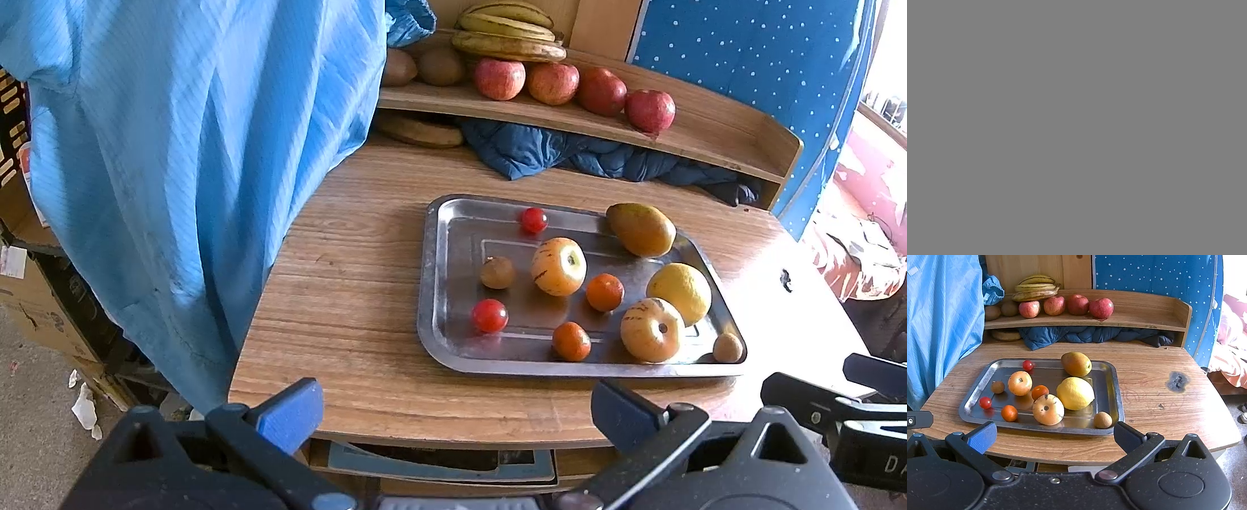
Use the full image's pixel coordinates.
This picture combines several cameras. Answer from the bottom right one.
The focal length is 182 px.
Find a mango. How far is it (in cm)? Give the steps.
Position in the image: (1076, 364)
Endpoints: (1062, 364), (1091, 364)
Size in the image = 1091 - 1062 = 29 px
Real size: about 6.3 cm
Distance from the camera = focal length * real size / size in the image = 182 * 6.3 / 29 = 39.5 cm
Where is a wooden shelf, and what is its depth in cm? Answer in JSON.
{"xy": [1138, 319], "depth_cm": 47.8}
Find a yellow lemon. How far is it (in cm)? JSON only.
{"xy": [1075, 393], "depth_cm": 29.0}
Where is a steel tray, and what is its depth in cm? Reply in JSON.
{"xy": [1116, 386], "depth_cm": 34.0}
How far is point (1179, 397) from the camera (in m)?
0.313
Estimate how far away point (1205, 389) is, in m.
0.318
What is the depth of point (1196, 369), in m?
0.380
